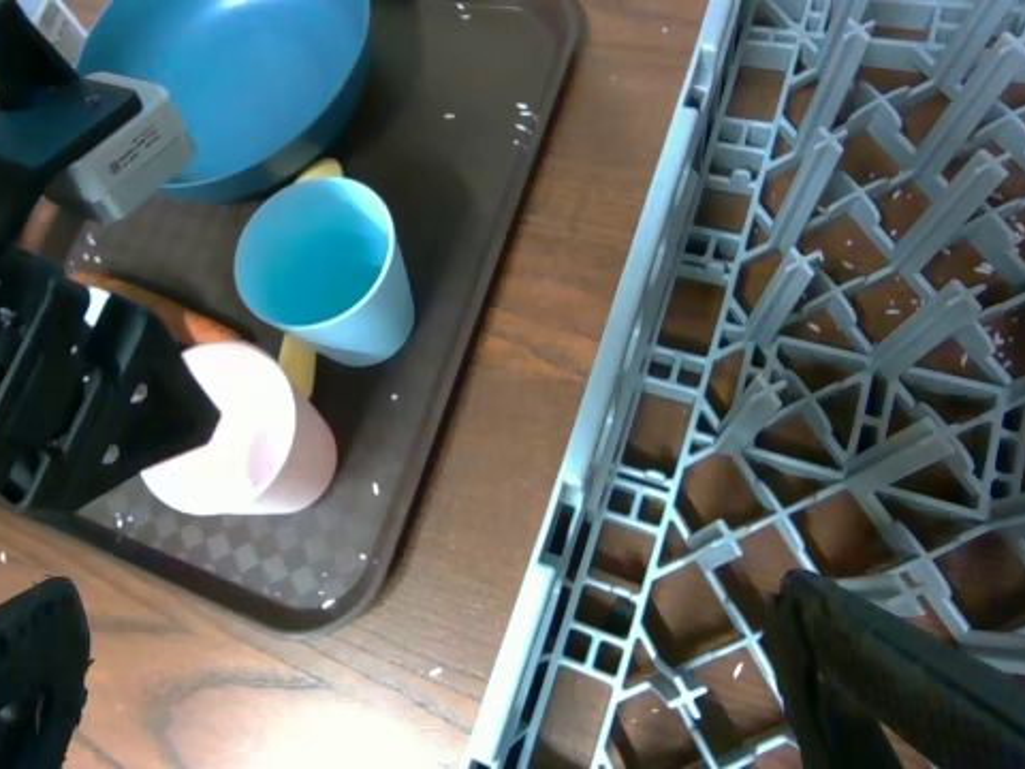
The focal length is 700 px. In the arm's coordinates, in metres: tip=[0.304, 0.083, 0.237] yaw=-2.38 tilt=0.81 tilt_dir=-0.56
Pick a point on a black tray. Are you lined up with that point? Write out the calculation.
Black tray: pixel (470, 56)
Spot straight below the gripper: (524, 636)
Offset right in the picture ≈ -0.028 m
Offset up in the picture ≈ 0.337 m
Picture right, in the arm's axes = (cos(yaw), sin(yaw)) = (cos(-2.38), sin(-2.38)) = (-0.724, -0.690)
Picture up, in the arm's axes = (-sin(yaw), cos(yaw)) = (0.690, -0.724)
Move = offset right × picture right + offset up × picture up = -0.028 × (-0.724, -0.690) + 0.337 × (0.690, -0.724) = (0.253, -0.225) m
Target = tip + move = (0.304, 0.083) + (0.253, -0.225) = (0.557, -0.142) m
Length of the move = √(0.253² + (-0.225)²) = 0.339 m
Lined up (within 0.02 m)? 0.339 ≥ 0.02, so no
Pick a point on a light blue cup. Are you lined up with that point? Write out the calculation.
Light blue cup: pixel (323, 285)
Spot straight below the gripper: (524, 636)
Offset right in the picture ≈ -0.103 m
Offset up in the picture ≈ 0.170 m
Picture right, in the arm's axes = (cos(yaw), sin(yaw)) = (cos(-2.38), sin(-2.38)) = (-0.724, -0.690)
Picture up, in the arm's axes = (-sin(yaw), cos(yaw)) = (0.690, -0.724)
Move = offset right × picture right + offset up × picture up = -0.103 × (-0.724, -0.690) + 0.170 × (0.690, -0.724) = (0.192, -0.052) m
Target = tip + move = (0.304, 0.083) + (0.192, -0.052) = (0.496, 0.031) m
Length of the move = √(0.192² + (-0.052)²) = 0.199 m
Lined up (within 0.02 m)? 0.199 ≥ 0.02, so no
